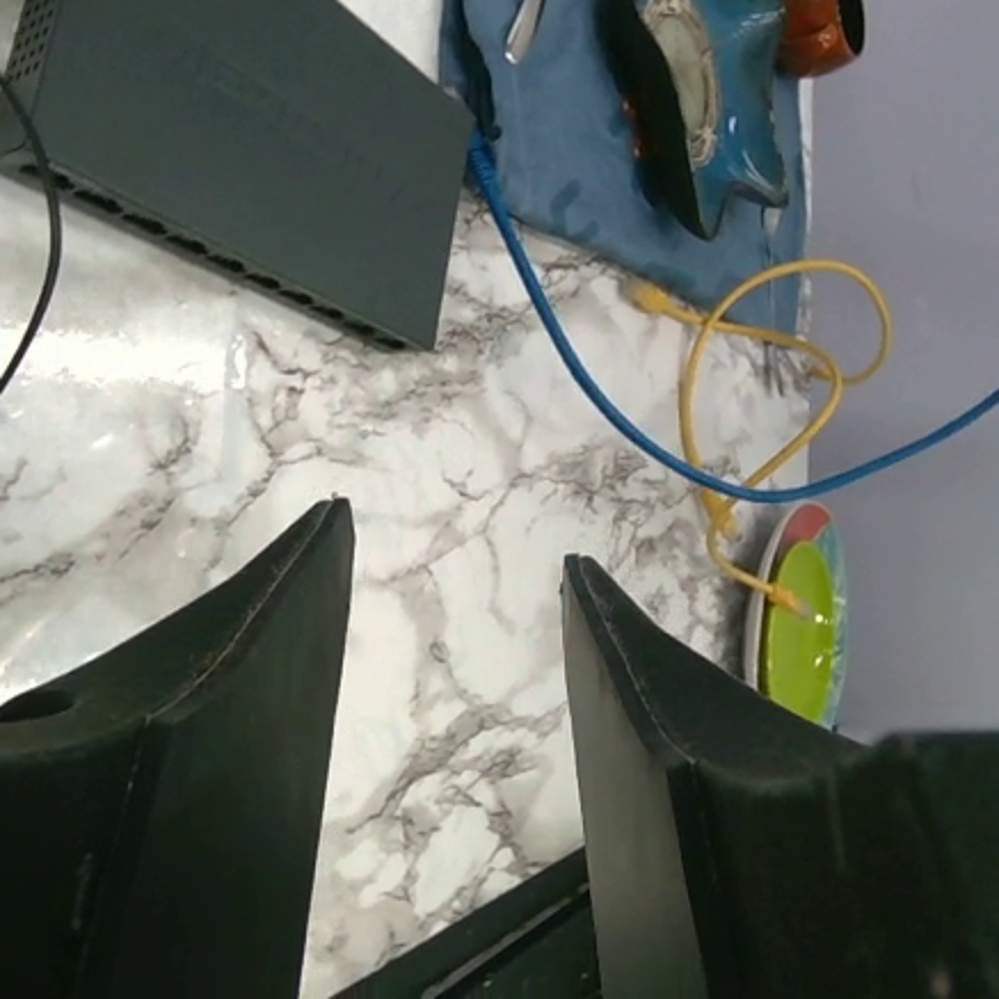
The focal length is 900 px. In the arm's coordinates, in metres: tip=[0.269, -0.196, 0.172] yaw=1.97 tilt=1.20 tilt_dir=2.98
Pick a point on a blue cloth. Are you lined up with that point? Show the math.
Blue cloth: at (547, 108)
Where the gripper would land, going straight down: (15, 545)
Gap right in the image ≈ 0.234 m
Gap up in the image ≈ 0.197 m
Image right, in the arm's axes = (cos(yaw), sin(yaw)) = (cos(1.97), sin(1.97)) = (-0.389, 0.921)
Image up, in the arm's axes = (-sin(yaw), cos(yaw)) = (-0.921, -0.389)
Move = gap right × image right + gap up × image up = 0.234 × (-0.389, 0.921) + 0.197 × (-0.921, -0.389) = (-0.272, 0.139) m
Target = tip + move = (0.269, -0.196) + (-0.272, 0.139) = (-0.003, -0.057) m
Length of the move = √((-0.272)² + 0.139²) = 0.305 m
Lined up (within 0.02 m)? 0.305 ≥ 0.02, so no
